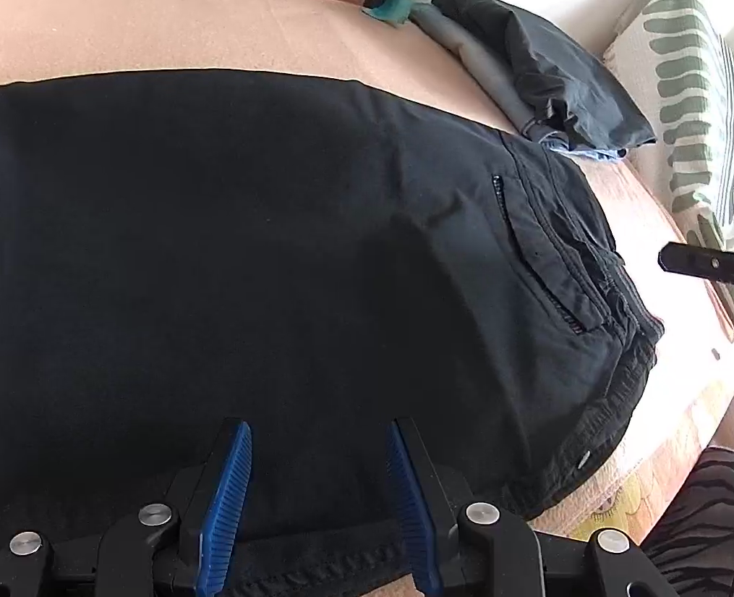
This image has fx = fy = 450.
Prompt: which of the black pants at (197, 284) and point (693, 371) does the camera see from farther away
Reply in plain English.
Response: Ranking the black pants at (197, 284) and point (693, 371) by depth, the farther comes out as point (693, 371).

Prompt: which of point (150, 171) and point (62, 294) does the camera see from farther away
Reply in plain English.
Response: Ranking point (150, 171) and point (62, 294) by depth, the farther comes out as point (150, 171).

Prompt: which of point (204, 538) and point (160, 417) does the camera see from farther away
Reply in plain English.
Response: Ranking point (204, 538) and point (160, 417) by depth, the farther comes out as point (160, 417).

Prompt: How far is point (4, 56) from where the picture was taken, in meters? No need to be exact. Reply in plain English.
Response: From where the picture was taken, point (4, 56) is about 0.17 m away.

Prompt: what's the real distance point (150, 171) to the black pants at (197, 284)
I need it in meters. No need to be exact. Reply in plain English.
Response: Measured in 3D, the distance from point (150, 171) to the black pants at (197, 284) is 0.05 m.

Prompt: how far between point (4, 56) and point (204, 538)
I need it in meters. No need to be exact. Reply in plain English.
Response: Measured in 3D, the distance from point (4, 56) to point (204, 538) is 0.29 m.

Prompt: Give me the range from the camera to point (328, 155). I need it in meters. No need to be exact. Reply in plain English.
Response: Seen from the camera, point (328, 155) lies at a depth of 0.20 m.

